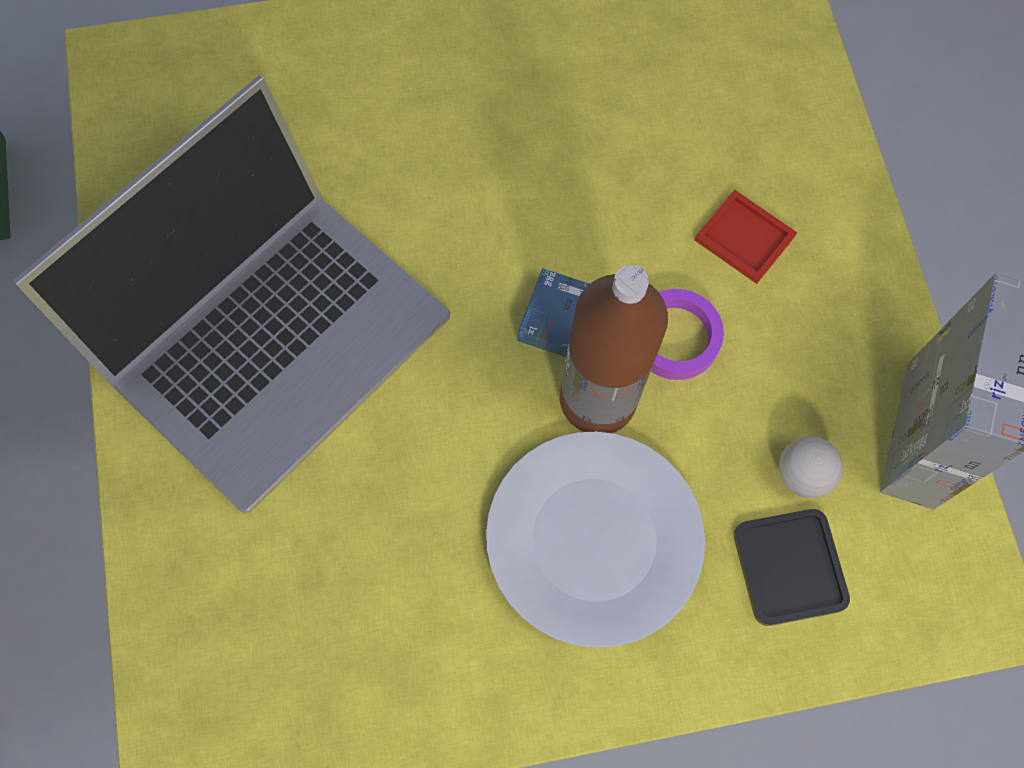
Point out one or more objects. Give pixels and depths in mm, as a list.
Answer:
- tray (745, 236): 1361 mm

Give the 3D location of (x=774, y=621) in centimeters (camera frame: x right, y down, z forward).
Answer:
(27.5, 24.9, 119.9)

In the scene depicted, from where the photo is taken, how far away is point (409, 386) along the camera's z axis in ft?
4.233

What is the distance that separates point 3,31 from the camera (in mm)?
2526

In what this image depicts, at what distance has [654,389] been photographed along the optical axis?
1.296m

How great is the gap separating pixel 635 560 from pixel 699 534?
0.074 meters

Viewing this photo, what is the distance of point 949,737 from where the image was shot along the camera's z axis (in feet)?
6.746

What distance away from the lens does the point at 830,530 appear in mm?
1234

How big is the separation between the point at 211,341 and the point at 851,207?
0.773m

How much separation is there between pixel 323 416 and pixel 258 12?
0.558 m

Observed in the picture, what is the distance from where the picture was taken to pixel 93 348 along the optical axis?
1219mm

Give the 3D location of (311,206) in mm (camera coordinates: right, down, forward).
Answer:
(-237, -210, 1350)

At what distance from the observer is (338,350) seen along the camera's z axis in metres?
1.290

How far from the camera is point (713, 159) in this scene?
1400 millimetres

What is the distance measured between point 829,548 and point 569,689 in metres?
0.317

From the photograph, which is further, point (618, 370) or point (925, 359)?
point (925, 359)

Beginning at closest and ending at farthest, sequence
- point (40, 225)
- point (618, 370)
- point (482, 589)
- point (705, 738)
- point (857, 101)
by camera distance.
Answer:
1. point (618, 370)
2. point (482, 589)
3. point (857, 101)
4. point (705, 738)
5. point (40, 225)

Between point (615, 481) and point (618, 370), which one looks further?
point (615, 481)
